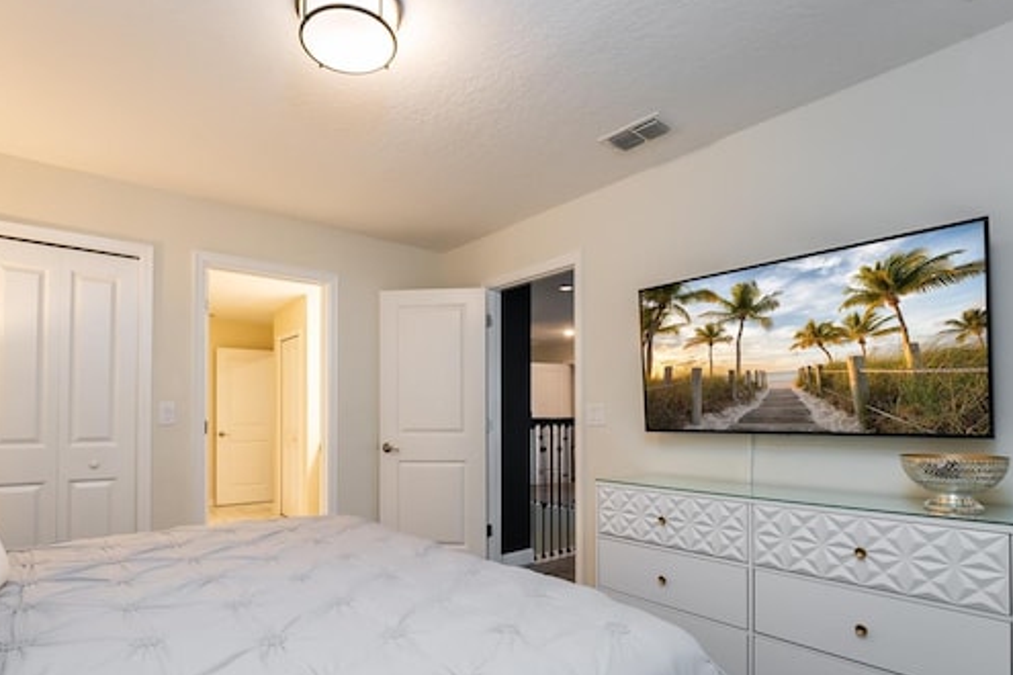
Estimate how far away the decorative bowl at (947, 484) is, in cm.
177.6
